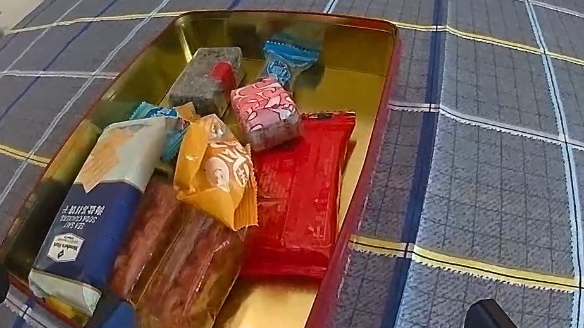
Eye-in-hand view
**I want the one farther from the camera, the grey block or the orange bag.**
the grey block

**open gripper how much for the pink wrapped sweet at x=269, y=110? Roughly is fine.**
0.03m

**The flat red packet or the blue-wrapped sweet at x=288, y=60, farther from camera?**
the blue-wrapped sweet

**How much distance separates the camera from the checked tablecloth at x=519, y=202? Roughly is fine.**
0.20m

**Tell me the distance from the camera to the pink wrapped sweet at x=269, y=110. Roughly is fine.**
0.21m

